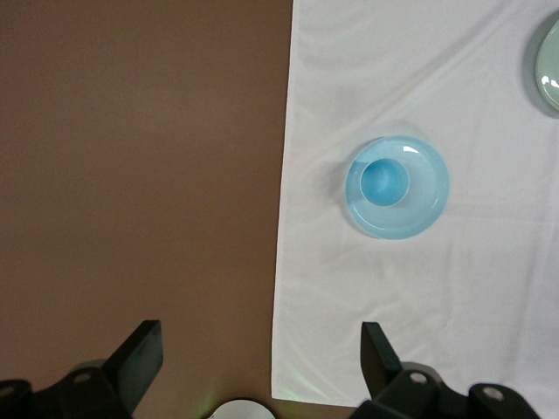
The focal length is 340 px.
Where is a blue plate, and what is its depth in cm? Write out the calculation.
Location: (396, 183)
Edges: (346, 187), (449, 187)
Size in the image = 449 − 346 = 103 px
True size ≈ 18.1 cm
Depth = focal length × true size / size in the image = 340 × 18.1 / 103 = 59.7 cm
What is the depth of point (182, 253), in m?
0.637
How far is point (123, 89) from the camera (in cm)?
58.4
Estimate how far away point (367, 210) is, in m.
0.609
